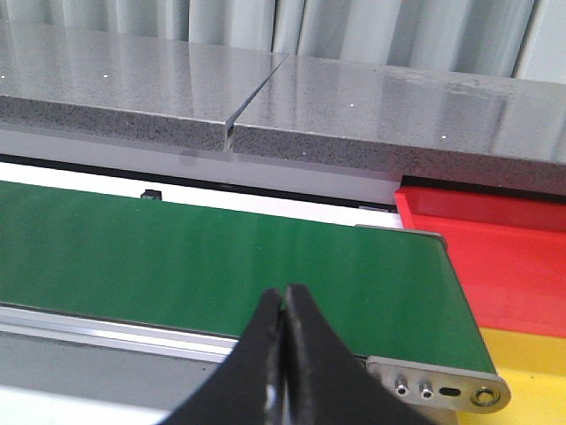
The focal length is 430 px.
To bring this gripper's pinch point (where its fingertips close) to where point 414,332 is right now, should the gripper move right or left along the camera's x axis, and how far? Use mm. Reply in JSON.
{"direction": "right", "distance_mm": 80}

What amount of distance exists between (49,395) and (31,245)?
0.340 ft

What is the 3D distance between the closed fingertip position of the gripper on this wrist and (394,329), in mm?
176

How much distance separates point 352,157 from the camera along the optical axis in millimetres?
526

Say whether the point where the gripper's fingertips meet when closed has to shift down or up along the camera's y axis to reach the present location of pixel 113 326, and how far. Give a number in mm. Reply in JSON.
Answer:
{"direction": "down", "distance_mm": 41}

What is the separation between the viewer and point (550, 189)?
1.677 ft

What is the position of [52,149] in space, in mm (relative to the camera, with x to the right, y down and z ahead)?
(-305, -71, 589)

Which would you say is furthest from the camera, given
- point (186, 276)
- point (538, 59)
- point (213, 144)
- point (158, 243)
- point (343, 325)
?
point (538, 59)

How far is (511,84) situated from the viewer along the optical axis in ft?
3.134

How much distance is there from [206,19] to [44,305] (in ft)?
3.307

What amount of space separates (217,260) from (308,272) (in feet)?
0.221

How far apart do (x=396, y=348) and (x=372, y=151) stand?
0.303 meters

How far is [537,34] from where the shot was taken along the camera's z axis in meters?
1.030

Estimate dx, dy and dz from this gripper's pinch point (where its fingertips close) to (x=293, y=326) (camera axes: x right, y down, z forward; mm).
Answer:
(0, -6, -26)

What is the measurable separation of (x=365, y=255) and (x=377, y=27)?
912 mm

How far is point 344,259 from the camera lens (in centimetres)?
33.5

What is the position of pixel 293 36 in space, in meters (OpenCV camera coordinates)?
(0.032, -0.416, 1.100)

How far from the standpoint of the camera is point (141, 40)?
105.2 centimetres

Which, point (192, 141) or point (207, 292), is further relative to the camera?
point (192, 141)

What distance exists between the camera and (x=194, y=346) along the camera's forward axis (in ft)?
0.848

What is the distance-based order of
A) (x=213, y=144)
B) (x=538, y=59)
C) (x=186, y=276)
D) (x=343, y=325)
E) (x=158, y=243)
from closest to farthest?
(x=343, y=325), (x=186, y=276), (x=158, y=243), (x=213, y=144), (x=538, y=59)

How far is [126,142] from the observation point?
56.6 cm

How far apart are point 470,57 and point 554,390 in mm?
987

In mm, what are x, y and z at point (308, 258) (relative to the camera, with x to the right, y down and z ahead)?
(21, 43, 332)

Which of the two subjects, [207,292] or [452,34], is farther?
[452,34]

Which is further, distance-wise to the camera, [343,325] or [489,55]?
[489,55]

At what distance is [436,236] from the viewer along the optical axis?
14.85 inches
